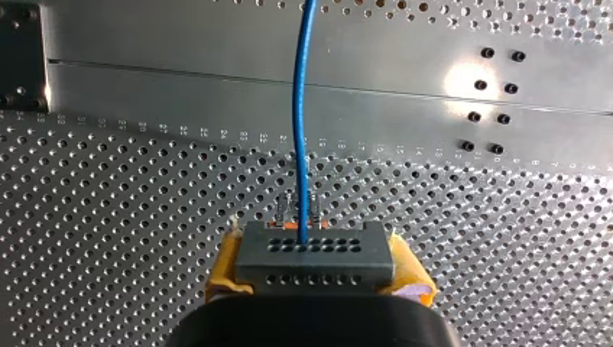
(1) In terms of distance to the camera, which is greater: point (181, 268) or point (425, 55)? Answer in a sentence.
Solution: Point (181, 268) is the more distant one.
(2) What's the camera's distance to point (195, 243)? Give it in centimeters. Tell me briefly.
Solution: 47.2 cm from the camera.
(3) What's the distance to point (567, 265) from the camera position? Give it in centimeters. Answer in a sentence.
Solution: Its depth is about 48.6 cm.
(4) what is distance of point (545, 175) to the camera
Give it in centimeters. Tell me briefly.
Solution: About 45.4 cm from the camera.
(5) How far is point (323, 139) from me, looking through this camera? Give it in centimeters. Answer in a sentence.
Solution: It's roughly 43.9 cm from the lens.
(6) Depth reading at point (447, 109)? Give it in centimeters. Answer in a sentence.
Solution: It's roughly 43.1 cm from the lens.
